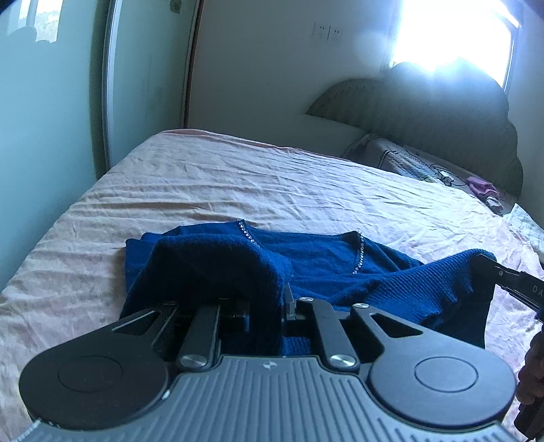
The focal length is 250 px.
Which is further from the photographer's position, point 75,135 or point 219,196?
point 75,135

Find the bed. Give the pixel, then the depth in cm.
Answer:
(238, 184), 48.0 cm

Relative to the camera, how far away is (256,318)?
0.107 meters

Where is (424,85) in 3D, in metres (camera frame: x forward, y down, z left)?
(1.183, -0.893, -0.979)

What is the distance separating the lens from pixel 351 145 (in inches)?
58.19

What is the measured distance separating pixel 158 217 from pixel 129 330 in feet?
0.993

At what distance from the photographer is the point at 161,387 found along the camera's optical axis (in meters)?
0.048

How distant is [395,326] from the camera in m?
0.079

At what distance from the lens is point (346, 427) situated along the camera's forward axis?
1.53 inches

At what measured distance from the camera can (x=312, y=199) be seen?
19.41 inches

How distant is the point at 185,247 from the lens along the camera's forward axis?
0.343ft

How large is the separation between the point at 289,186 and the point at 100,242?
365mm

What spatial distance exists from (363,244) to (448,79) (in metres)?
1.599

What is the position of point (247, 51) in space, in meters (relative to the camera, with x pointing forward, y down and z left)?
(1.196, -1.009, 0.123)

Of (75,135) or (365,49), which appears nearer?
(75,135)

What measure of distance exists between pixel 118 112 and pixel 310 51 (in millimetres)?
1077

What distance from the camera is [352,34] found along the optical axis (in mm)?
1099

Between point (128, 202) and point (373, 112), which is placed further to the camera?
point (373, 112)
